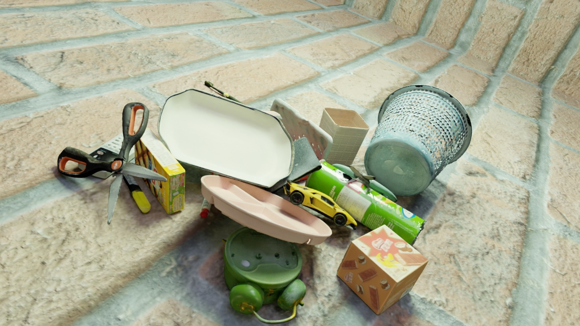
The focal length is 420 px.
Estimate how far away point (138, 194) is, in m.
0.71
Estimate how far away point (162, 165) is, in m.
0.70
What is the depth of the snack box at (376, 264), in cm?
66.9
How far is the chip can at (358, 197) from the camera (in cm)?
80.8
